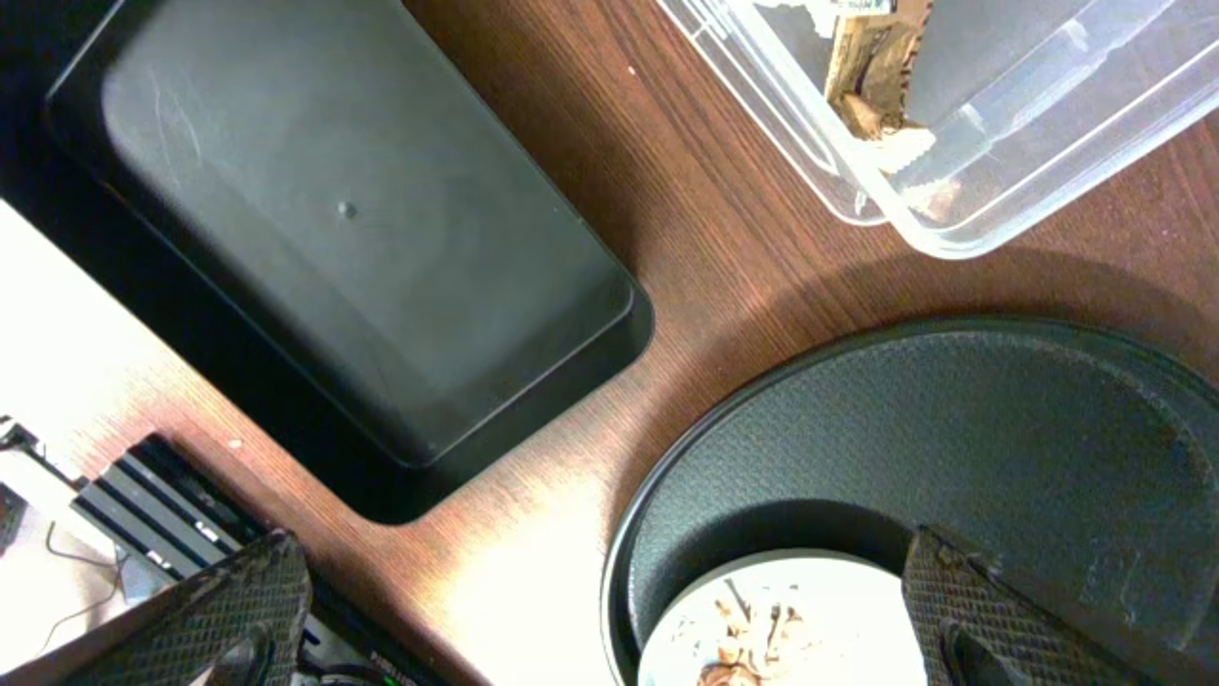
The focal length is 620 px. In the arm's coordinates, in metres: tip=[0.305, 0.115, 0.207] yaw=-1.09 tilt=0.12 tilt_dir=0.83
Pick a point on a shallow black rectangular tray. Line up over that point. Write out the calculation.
Shallow black rectangular tray: at (269, 168)
Spot straight below the gripper: (624, 267)
Error right in the image: about -0.170 m
Error up in the image: about 0.042 m
Image right, in the arm's axes = (cos(yaw), sin(yaw)) = (cos(-1.09), sin(-1.09)) = (0.462, -0.887)
Image up, in the arm's axes = (-sin(yaw), cos(yaw)) = (0.887, 0.462)
Move = error right * image right + error up * image up = -0.170 * (0.462, -0.887) + 0.042 * (0.887, 0.462) = (-0.041, 0.170) m
Target = tip + move = (0.305, 0.115) + (-0.041, 0.170) = (0.264, 0.285) m
Length of the move = sqrt((-0.041)^2 + 0.170^2) = 0.175 m
Lined up before the move (within 0.02 m)? 0.175 >= 0.02, so no
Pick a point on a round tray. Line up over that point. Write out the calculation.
Round tray: at (1018, 431)
Spot straight below the gripper: (624, 267)
Error right in the image: about 0.207 m
Error up in the image: about -0.087 m
Image right, in the arm's axes = (cos(yaw), sin(yaw)) = (cos(-1.09), sin(-1.09)) = (0.462, -0.887)
Image up, in the arm's axes = (-sin(yaw), cos(yaw)) = (0.887, 0.462)
Move = error right * image right + error up * image up = 0.207 * (0.462, -0.887) + (-0.087) * (0.887, 0.462) = (0.018, -0.224) m
Target = tip + move = (0.305, 0.115) + (0.018, -0.224) = (0.323, -0.109) m
Length of the move = sqrt(0.018^2 + (-0.224)^2) = 0.225 m
Lined up before the move (within 0.02 m)? 0.225 >= 0.02, so no
